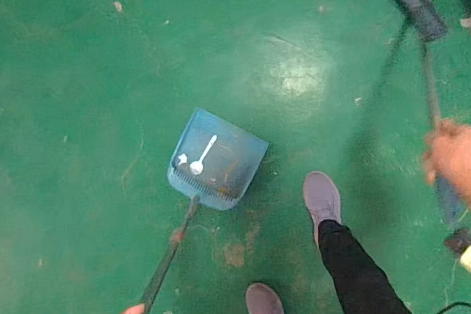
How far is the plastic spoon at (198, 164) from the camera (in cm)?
108.5
